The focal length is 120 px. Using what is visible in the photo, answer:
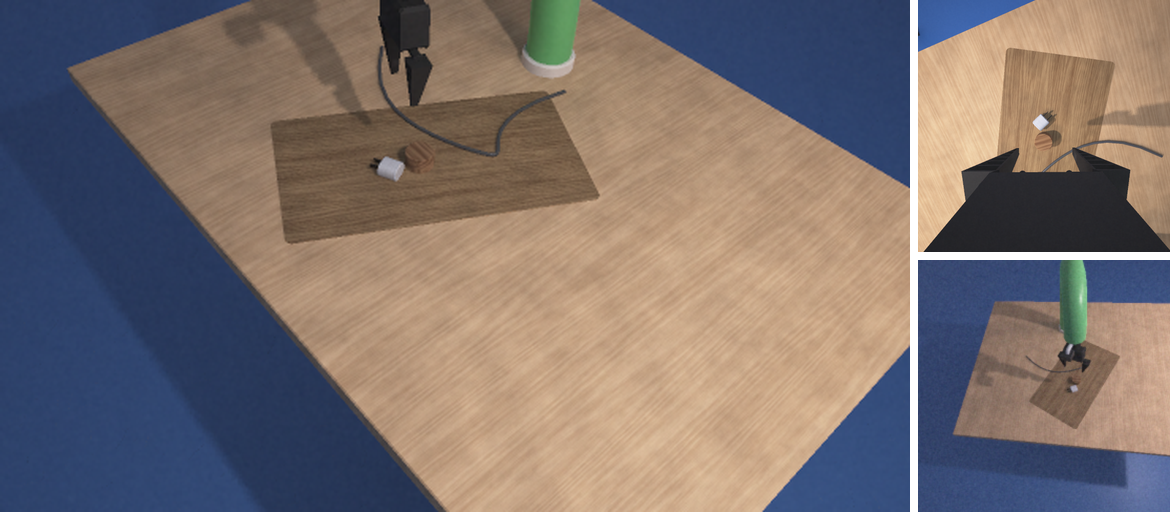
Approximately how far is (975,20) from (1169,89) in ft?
4.392

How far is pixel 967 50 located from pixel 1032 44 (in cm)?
15.5

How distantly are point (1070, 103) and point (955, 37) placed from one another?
31.3 cm

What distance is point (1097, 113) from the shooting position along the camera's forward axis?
0.934 ft

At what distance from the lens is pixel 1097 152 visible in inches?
11.80

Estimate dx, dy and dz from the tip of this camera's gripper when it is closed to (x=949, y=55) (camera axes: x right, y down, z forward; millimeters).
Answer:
(-229, -204, 121)

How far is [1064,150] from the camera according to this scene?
0.993ft

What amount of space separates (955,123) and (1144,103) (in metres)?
0.474

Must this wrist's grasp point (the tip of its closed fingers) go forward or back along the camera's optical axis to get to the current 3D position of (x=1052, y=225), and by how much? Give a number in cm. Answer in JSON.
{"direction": "back", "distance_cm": 12.2}

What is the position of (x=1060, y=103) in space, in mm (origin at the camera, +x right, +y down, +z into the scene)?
(41, -55, 286)

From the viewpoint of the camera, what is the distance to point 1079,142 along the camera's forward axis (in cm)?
29.7

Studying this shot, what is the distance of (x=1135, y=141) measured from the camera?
290 mm

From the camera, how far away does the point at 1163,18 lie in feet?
0.820

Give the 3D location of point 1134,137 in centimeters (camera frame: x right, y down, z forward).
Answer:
(22.7, 2.9, 28.9)

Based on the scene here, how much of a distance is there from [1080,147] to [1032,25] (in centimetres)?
30.6

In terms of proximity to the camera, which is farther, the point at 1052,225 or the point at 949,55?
the point at 949,55

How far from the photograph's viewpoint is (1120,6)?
25.1cm

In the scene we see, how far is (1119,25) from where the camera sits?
0.841ft

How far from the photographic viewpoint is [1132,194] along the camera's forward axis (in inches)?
12.23

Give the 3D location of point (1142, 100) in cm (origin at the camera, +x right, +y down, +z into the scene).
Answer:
(23.6, -6.0, 27.6)

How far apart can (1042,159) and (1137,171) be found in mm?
249
